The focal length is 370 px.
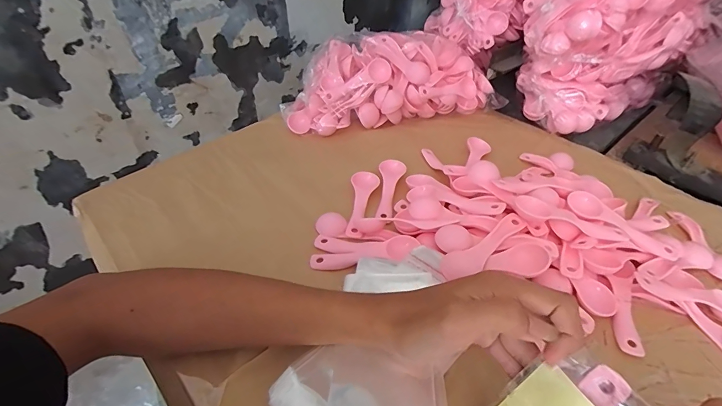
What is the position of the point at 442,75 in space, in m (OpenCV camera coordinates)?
(0.130, -0.202, 0.585)

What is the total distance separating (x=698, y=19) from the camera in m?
0.56

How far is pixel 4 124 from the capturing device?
0.79 metres

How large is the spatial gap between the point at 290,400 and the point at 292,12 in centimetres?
106.6

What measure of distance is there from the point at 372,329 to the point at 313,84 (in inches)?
16.44

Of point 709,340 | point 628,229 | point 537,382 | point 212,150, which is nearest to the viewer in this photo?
point 537,382

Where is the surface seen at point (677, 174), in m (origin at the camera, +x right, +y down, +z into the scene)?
(0.439, -0.040, 0.513)

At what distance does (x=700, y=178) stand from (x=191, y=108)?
1081 millimetres

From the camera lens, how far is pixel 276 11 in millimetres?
1021

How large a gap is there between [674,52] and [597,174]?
0.796 ft

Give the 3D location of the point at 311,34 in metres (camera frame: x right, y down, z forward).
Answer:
(-0.153, -0.516, 1.128)

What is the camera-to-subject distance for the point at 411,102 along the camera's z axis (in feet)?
1.88

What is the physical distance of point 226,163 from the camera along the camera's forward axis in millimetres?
516

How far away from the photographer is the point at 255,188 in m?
0.50

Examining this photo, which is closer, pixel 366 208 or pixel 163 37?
pixel 366 208

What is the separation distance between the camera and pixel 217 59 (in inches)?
38.75

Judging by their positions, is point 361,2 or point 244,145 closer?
point 244,145

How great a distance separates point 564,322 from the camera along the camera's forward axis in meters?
0.21

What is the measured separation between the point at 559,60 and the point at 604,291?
1.216 feet

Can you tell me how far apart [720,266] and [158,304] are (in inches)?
21.48

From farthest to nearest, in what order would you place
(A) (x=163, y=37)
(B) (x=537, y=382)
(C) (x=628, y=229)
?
1. (A) (x=163, y=37)
2. (C) (x=628, y=229)
3. (B) (x=537, y=382)

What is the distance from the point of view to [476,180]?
427 mm

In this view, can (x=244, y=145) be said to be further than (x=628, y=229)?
Yes
